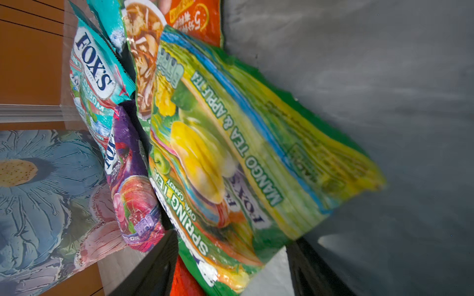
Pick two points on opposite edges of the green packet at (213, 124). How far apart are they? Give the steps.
True size ≈ 12.3 cm
Edges: (158, 49), (297, 238)
Size in the image = √((297 - 158)² + (238 - 49)²) = 235 px
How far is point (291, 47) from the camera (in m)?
0.084
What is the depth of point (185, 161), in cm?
10.4
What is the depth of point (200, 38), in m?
0.106
